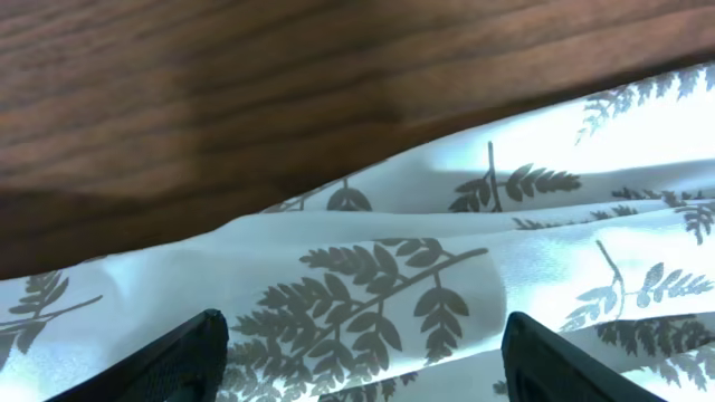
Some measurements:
From this vantage point, how far off is pixel (416, 27)? (Unit: millimeters) Tell me briefly.
Somewhere near 131 millimetres.
Guess how far pixel (494, 59) is from the lens. (Unit: millimeters) Tell me briefly.
134 millimetres, roughly.
Distance, pixel (494, 59) to pixel (416, 27)? (Unit: millimeters) Tell me briefly.
About 31 millimetres apart.
distance camera pixel (179, 72)
(Unit: millimeters) Answer in a sentence.
The camera is 130 millimetres from pixel (179, 72).
From pixel (132, 139), how far is pixel (118, 28)? (Unit: millimeters) Tell me briefly.
About 39 millimetres apart.
Based on this photo, what's the distance between pixel (449, 128) and pixel (431, 57)? (Unit: millimeters) Answer in a sentence.
My estimate is 27 millimetres.
